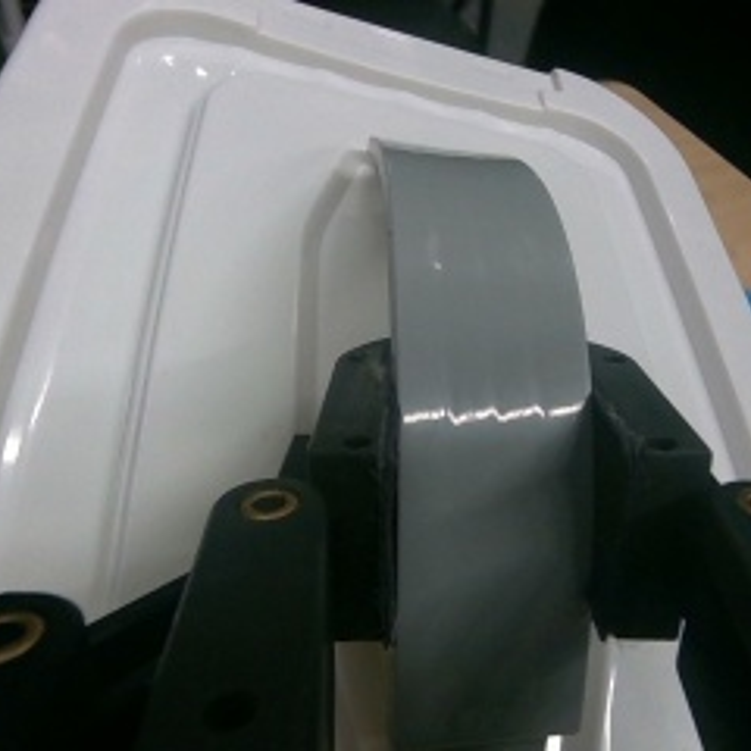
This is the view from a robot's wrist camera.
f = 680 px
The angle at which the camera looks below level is 50°.
